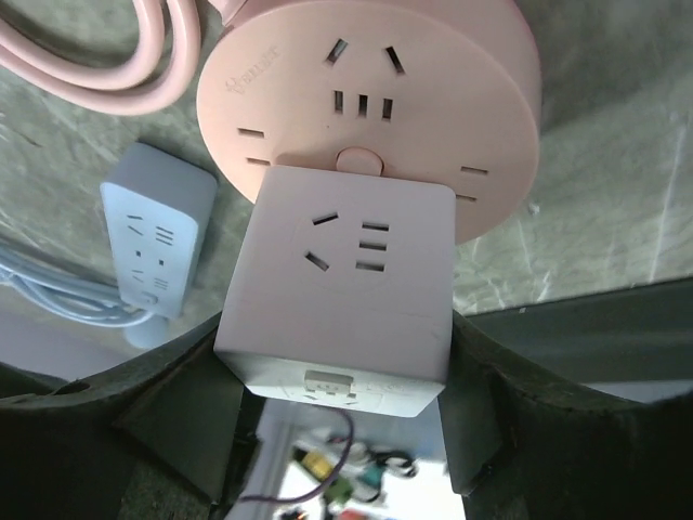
| estimated depth of point (x=167, y=437) (inches) | 3.3 |
| which nearer point (x=334, y=131) vs point (x=576, y=256) | point (x=334, y=131) |
| point (x=504, y=118) depth value (inches) | 4.1 |
| point (x=593, y=303) depth value (inches) | 8.5 |
| point (x=221, y=64) camera depth (inches) | 4.2 |
| distance camera to point (x=523, y=43) (inches) | 4.0 |
